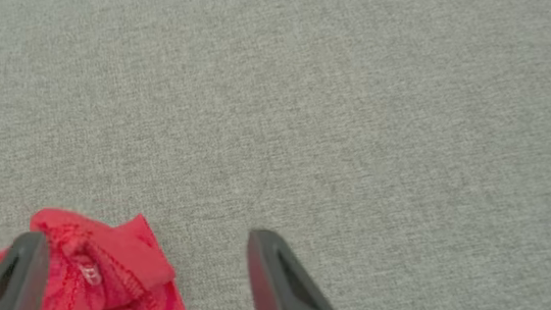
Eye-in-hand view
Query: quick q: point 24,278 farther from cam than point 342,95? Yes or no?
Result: No
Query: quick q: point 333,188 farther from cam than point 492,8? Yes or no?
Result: No
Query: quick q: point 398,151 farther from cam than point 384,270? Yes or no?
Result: Yes
